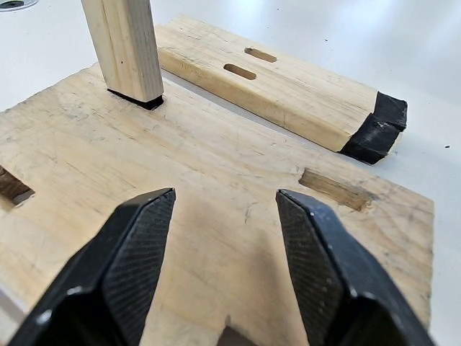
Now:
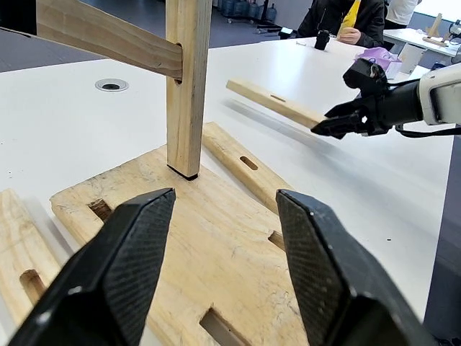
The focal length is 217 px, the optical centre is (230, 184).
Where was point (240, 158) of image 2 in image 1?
[224, 67]
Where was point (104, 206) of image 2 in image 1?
[4, 173]
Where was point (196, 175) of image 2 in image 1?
[159, 99]
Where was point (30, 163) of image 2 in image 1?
out of view
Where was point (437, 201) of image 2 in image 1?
out of view
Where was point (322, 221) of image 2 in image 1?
on the gripper
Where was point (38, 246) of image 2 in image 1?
out of view
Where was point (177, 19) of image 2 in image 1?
out of view
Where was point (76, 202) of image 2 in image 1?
out of view
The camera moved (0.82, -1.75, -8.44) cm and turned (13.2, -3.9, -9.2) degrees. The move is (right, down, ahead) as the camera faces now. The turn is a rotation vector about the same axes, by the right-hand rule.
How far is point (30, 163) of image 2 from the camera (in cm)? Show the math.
Match in image 1: out of view, so can't triangulate
Depth ≈ 26.3 cm
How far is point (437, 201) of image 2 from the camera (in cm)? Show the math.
Match in image 1: out of view, so can't triangulate
Depth ≈ 32.1 cm
